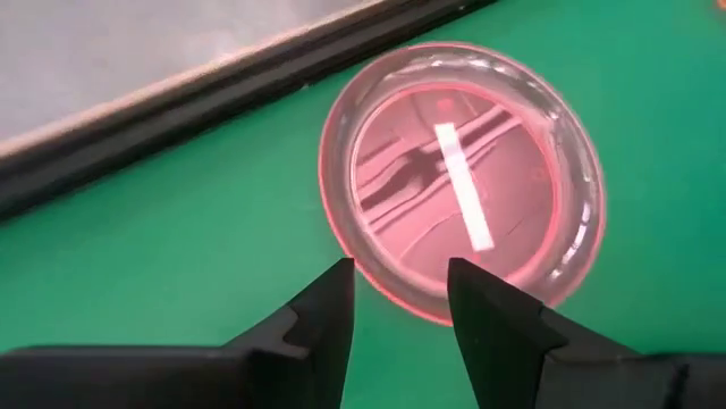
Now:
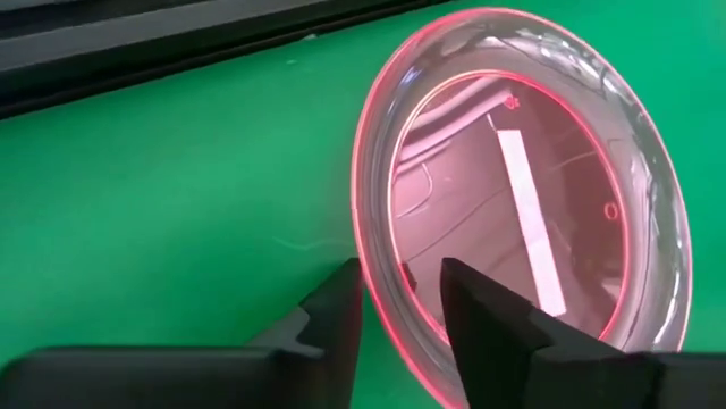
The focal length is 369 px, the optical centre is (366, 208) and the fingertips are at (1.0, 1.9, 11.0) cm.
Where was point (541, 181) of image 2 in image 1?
[471, 152]
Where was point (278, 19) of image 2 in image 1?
[282, 81]
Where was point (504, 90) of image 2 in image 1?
[430, 97]
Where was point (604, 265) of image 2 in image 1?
[534, 213]
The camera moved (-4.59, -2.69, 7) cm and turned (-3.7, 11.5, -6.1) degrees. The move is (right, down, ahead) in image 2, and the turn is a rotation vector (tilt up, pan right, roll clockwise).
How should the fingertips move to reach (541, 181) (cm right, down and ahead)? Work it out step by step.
Match in image 1: (471, 152)
Lens distortion: small
Without the rotation = (471, 152) rotated by (3.7, -11.5, 6.1) degrees = (401, 137)
Parallax in x = 401 − 541 = -140 px
Pixels from centre = 401 − 366 = 35 px
Depth = (focal length × move right − pixels from centre × move ahead) / parallax = (369 × (-4.59) − 35 × 7) / (-140) = (-1693.71 − 245) / (-140) = -1938.71 / (-140) = 13.8 cm
Right of the camera = (x − centre x) × depth / focal length = (541 − 366) × 13.8 / 369 = 6.5 cm
Down from the camera = (y − centre y) × depth / focal length = (181 − 208) × 13.8 / 369 = -1.0 cm
Offset = (right, down, depth) − fingertips = (6.5, -1.0, 13.8) − (1.0, 1.9, 11.0) = (5.5, -2.9, 2.8) cm
Between the fingers? no
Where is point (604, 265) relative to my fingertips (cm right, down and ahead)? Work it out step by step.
Match in image 1: (534, 213)
Lens distortion: small
Without the rotation = (534, 213) rotated by (3.7, -11.5, 6.1) degrees = (451, 202)
Parallax in x = 451 − 604 = -153 px
Pixels from centre = 451 − 366 = 85 px
Depth = (focal length × move right − pixels from centre × move ahead) / parallax = (369 × (-4.59) − 85 × 7) / (-153) = (-1693.71 − 595) / (-153) = -2288.71 / (-153) = 15.0 cm
Right of the camera = (x − centre x) × depth / focal length = (604 − 366) × 15.0 / 369 = 9.7 cm
Down from the camera = (y − centre y) × depth / focal length = (265 − 208) × 15.0 / 369 = 2.3 cm
Offset = (right, down, depth) − fingertips = (9.7, 2.3, 15.0) − (1.0, 1.9, 11.0) = (8.7, 0.4, 4.0) cm
Between the fingers? no
